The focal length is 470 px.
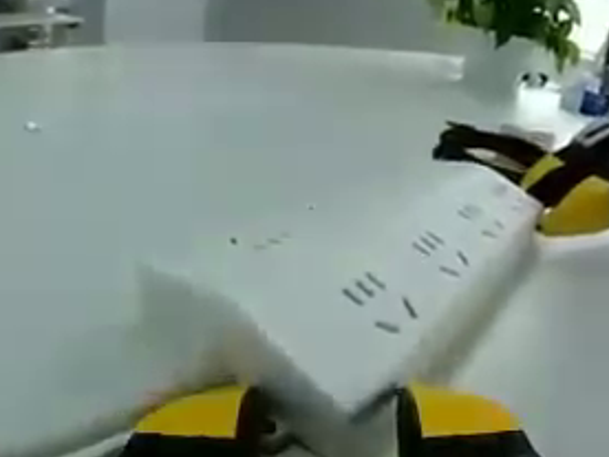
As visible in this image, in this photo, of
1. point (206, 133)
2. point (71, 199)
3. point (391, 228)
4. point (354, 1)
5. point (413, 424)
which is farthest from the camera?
point (354, 1)

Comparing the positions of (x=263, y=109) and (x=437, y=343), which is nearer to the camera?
(x=437, y=343)

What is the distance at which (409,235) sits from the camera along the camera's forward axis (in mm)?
168

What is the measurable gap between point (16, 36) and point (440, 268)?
3.225 m

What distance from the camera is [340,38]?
2.766 m

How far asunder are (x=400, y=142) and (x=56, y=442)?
1.199 feet

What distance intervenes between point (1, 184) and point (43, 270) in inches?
4.15

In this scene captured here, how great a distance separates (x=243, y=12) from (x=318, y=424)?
3.623 metres

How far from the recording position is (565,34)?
80.0 cm

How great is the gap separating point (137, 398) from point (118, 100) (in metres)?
0.400

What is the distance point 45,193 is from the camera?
0.236 m

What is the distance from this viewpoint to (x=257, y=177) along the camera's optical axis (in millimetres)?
296

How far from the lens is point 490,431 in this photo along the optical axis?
82 millimetres

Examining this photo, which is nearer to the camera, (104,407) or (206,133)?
(104,407)

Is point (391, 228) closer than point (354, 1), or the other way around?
point (391, 228)

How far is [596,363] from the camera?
0.164m

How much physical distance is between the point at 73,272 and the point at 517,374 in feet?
0.585

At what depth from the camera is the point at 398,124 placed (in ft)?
1.542

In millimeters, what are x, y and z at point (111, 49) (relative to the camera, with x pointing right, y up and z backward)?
(-377, 334, -800)

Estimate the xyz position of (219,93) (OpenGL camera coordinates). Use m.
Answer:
(-0.097, 0.151, -0.509)

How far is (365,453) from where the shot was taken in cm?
11.5

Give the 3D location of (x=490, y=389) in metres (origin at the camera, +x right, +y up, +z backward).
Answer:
(0.065, -0.059, -0.150)

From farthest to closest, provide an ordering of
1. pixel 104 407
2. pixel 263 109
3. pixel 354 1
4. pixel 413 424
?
pixel 354 1
pixel 263 109
pixel 104 407
pixel 413 424
